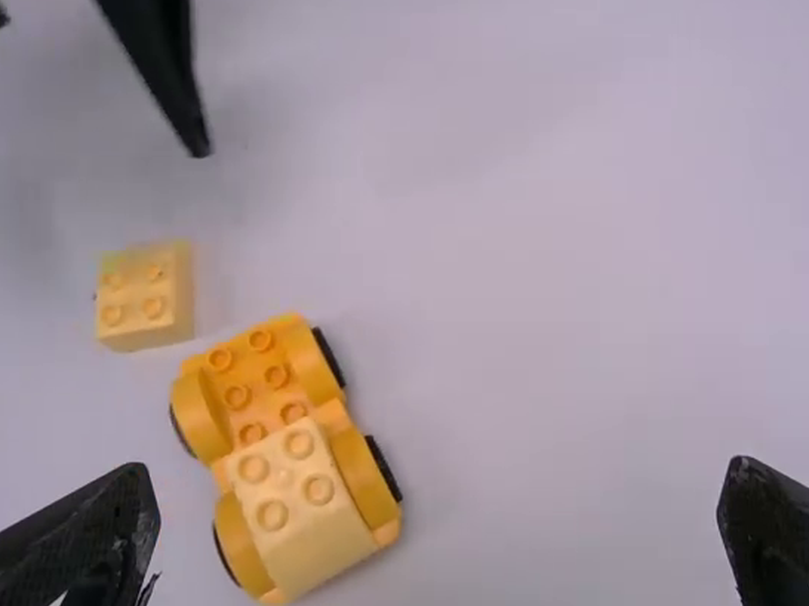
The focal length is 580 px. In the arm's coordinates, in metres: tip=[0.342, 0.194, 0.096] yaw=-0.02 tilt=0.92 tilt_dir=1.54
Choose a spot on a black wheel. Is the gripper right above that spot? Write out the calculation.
Black wheel: at (317, 332)
Where the gripper would land: (439, 536)
Offset right in the picture: about -0.045 m
Offset up in the picture: about 0.071 m
Picture right, in the arm's axes = (cos(yaw), sin(yaw)) = (cos(-0.02), sin(-0.02)) = (1.000, -0.020)
Picture up, in the arm's axes = (-sin(yaw), cos(yaw)) = (0.020, 1.000)
Move = offset right * picture right + offset up * picture up = -0.045 * (1.000, -0.020) + 0.071 * (0.020, 1.000) = (-0.044, 0.072) m
New position = tip + move = (0.342, 0.194) + (-0.044, 0.072) = (0.298, 0.266) m
Length of the move = sqrt((-0.044)^2 + 0.072^2) = 0.084 m
Lined up (within 0.02 m)? 0.084 >= 0.02, so no
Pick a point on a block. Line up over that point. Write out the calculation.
Block: at (145, 285)
Where the gripper would land: (439, 536)
Offset right in the picture: about -0.119 m
Offset up in the picture: about 0.094 m
Picture right, in the arm's axes = (cos(yaw), sin(yaw)) = (cos(-0.02), sin(-0.02)) = (1.000, -0.020)
Picture up, in the arm's axes = (-sin(yaw), cos(yaw)) = (0.020, 1.000)
Move = offset right * picture right + offset up * picture up = -0.119 * (1.000, -0.020) + 0.094 * (0.020, 1.000) = (-0.117, 0.096) m
New position = tip + move = (0.342, 0.194) + (-0.117, 0.096) = (0.225, 0.290) m
Length of the move = sqrt((-0.117)^2 + 0.096^2) = 0.151 m
Lined up already (within 0.02 m)? 0.151 >= 0.02, so no
